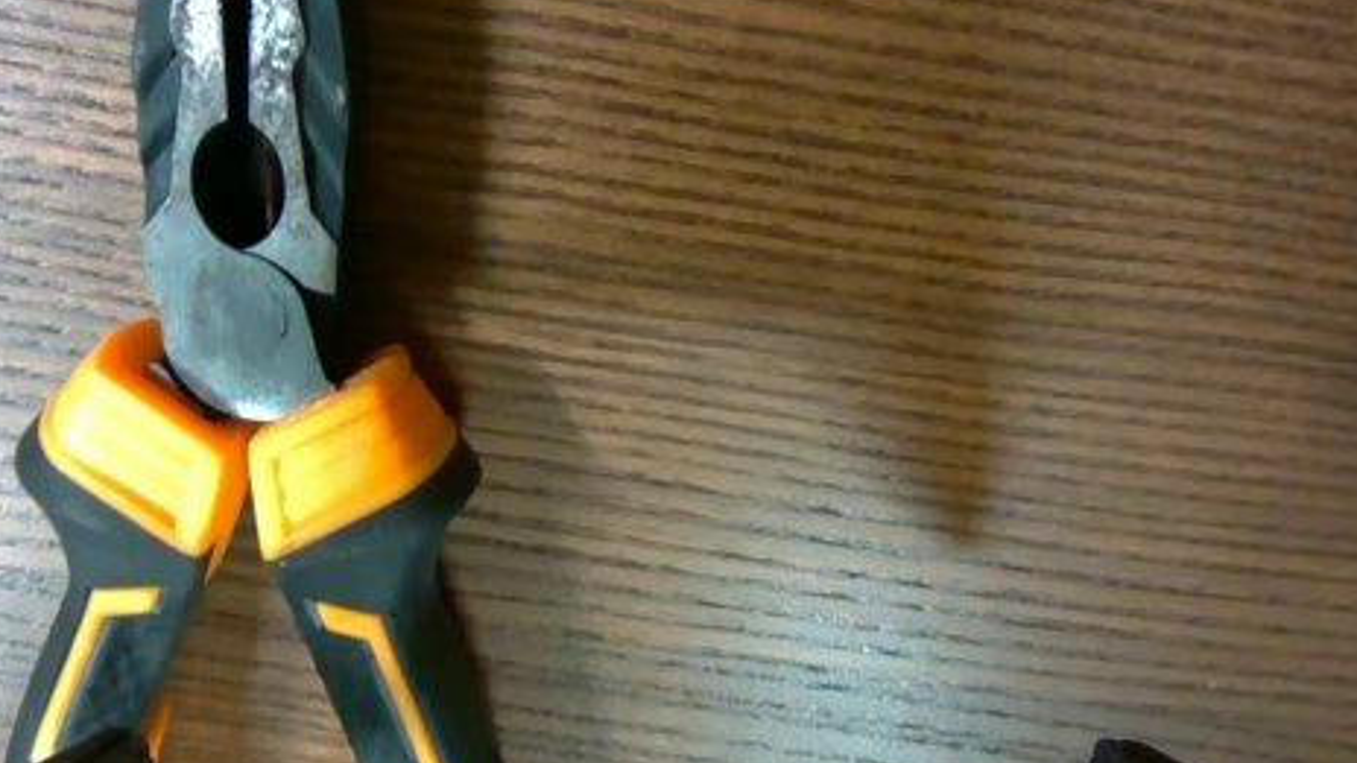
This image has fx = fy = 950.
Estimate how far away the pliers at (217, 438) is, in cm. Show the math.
Real span ≈ 4.2 cm
Edges: (21, 438), (460, 438)
Apparent span = 460 - 21 = 439 px
Distance from the camera = focal length × real span / apparent span = 950 × 4.2 / 439 = 9.1 cm
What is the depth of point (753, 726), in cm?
12.6
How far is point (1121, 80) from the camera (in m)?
0.093
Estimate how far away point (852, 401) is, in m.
0.107
